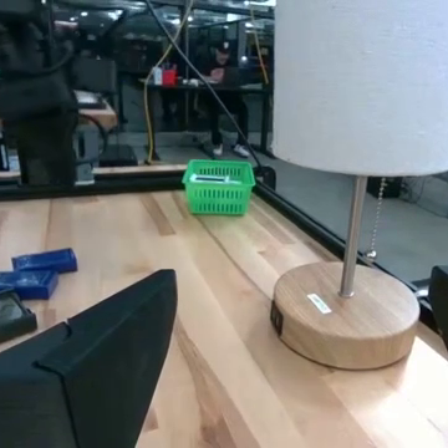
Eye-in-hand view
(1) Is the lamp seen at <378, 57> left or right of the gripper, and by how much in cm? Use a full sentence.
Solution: In the left-right direction, the lamp seen at <378, 57> is displaced from the claw by 5.4 cm right.
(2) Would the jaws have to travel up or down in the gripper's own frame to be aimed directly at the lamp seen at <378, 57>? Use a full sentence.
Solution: For pointing at the lamp seen at <378, 57>, the required vertical shift in the gripper's own frame is up.
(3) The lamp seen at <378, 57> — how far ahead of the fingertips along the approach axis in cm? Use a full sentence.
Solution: In the gripper's forward direction, the gap from the tips to the lamp seen at <378, 57> measures 17.5 cm.
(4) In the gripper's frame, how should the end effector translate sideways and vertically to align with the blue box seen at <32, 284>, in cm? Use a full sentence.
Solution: To line the gripper up with the blue box seen at <32, 284> in its own frame, it should move 25.0 cm left and 14.1 cm down.
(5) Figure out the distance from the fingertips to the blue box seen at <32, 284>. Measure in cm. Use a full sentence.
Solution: The blue box seen at <32, 284> is located 38.5 cm from the end effector's fingertips.
